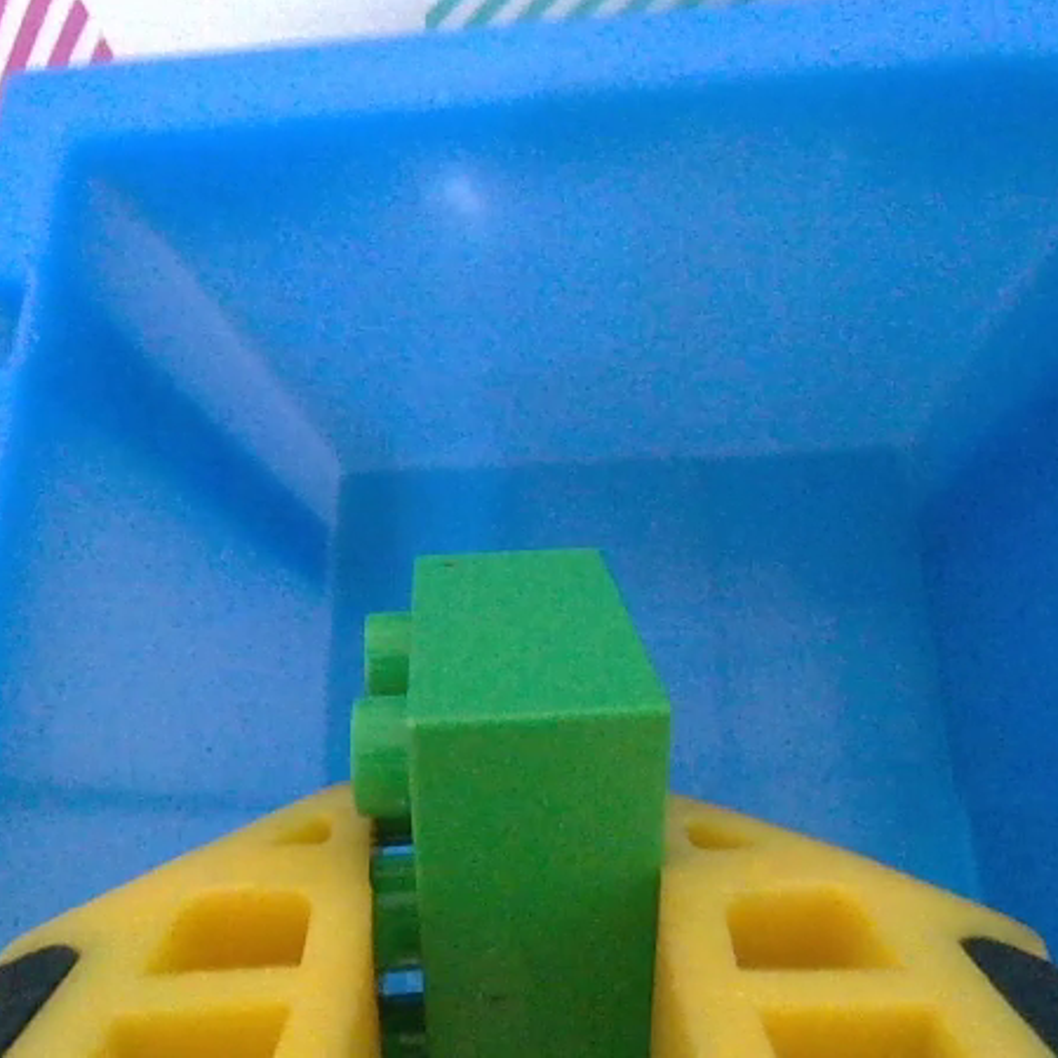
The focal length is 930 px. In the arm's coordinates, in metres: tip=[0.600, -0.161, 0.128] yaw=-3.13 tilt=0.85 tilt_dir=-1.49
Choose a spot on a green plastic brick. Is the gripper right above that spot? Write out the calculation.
Green plastic brick: at (532, 777)
Spot straight below the gripper: (514, 846)
Offset right in the picture: about 0.003 m
Offset up in the picture: about 0.004 m
Picture right, in the arm's axes = (cos(yaw), sin(yaw)) = (cos(-3.13), sin(-3.13)) = (-1.000, -0.012)
Picture up, in the arm's axes = (-sin(yaw), cos(yaw)) = (0.012, -1.000)
Move = offset right * picture right + offset up * picture up = 0.003 * (-1.000, -0.012) + 0.004 * (0.012, -1.000) = (-0.003, -0.004) m
Goal = tip + move = (0.600, -0.161) + (-0.003, -0.004) = (0.597, -0.165) m
Distance to move = sqrt((-0.003)^2 + (-0.004)^2) = 0.005 m
Lined up (within 0.02 m)? 0.005 < 0.02, so yes
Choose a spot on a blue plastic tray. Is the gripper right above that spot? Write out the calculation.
Blue plastic tray: at (450, 189)
Spot straight below the gripper: (514, 846)
Offset right in the picture: about -0.008 m
Offset up in the picture: about 0.080 m
Picture right, in the arm's axes = (cos(yaw), sin(yaw)) = (cos(-3.13), sin(-3.13)) = (-1.000, -0.012)
Picture up, in the arm's axes = (-sin(yaw), cos(yaw)) = (0.012, -1.000)
Move = offset right * picture right + offset up * picture up = -0.008 * (-1.000, -0.012) + 0.080 * (0.012, -1.000) = (0.009, -0.080) m
Goal = tip + move = (0.600, -0.161) + (0.009, -0.080) = (0.609, -0.241) m
Distance to move = sqrt(0.009^2 + (-0.080)^2) = 0.081 m
Lined up (within 0.02 m)? 0.081 >= 0.02, so no
